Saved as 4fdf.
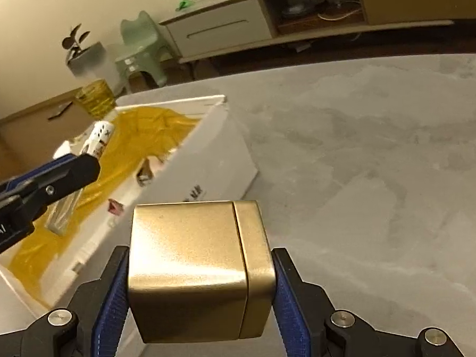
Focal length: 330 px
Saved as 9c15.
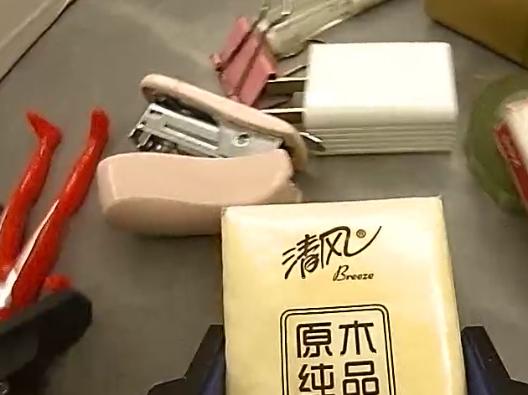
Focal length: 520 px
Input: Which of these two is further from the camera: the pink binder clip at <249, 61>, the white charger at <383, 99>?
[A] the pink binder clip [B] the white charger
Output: [A] the pink binder clip
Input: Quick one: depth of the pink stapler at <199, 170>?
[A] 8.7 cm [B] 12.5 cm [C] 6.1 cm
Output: [B] 12.5 cm
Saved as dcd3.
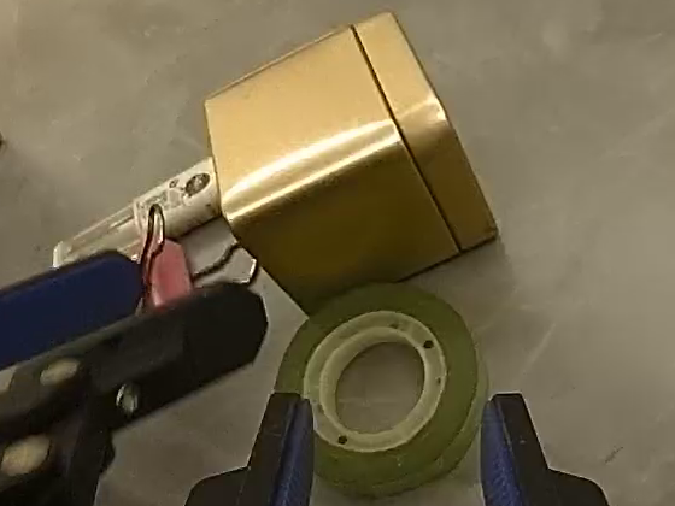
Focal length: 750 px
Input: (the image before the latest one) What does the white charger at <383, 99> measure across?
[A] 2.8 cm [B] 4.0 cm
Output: [B] 4.0 cm
